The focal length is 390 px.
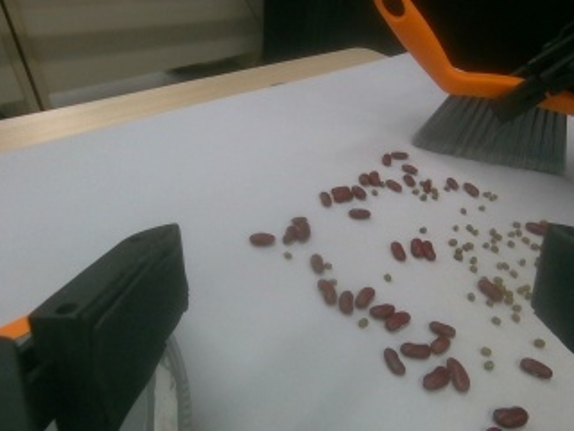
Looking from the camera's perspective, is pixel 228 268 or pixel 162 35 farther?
pixel 162 35

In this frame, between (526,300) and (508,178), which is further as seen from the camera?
(508,178)

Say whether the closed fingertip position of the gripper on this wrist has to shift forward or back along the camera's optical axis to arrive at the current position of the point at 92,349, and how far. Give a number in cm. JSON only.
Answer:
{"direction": "back", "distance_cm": 5.1}

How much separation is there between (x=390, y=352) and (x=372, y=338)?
0.01m

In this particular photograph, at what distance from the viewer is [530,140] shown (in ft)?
1.26

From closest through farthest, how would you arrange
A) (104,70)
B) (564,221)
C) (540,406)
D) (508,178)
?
(540,406), (564,221), (508,178), (104,70)

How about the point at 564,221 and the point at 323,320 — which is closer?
the point at 323,320

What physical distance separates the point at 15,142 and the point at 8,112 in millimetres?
1171

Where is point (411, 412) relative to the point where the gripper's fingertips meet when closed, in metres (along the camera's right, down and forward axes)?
(0.040, 0.085, 0.066)

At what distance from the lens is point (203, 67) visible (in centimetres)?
163.1

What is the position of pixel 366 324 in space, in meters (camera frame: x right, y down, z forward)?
(0.045, 0.060, 0.213)

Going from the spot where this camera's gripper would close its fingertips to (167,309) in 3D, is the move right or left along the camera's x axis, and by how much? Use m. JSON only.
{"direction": "left", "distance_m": 0.044}

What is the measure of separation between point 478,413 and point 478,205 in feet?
0.58

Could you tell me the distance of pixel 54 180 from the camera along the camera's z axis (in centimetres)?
29.7

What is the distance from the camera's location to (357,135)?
1.250 ft

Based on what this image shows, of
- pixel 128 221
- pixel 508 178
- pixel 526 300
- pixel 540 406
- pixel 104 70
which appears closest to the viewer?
pixel 540 406

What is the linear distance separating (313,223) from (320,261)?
3.9 centimetres

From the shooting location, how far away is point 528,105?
0.998ft

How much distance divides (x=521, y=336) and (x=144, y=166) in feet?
0.95

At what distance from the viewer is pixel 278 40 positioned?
61.34 inches

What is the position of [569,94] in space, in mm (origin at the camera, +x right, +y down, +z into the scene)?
(236, -101, 304)

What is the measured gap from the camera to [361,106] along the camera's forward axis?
1.417 feet

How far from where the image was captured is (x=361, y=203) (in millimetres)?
298

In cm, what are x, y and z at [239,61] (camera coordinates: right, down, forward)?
(-20.5, -67.5, 173.5)

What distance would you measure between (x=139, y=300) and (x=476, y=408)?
6.98 inches

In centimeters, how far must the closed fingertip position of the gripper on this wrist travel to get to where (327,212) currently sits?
17.7

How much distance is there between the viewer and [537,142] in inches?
14.95
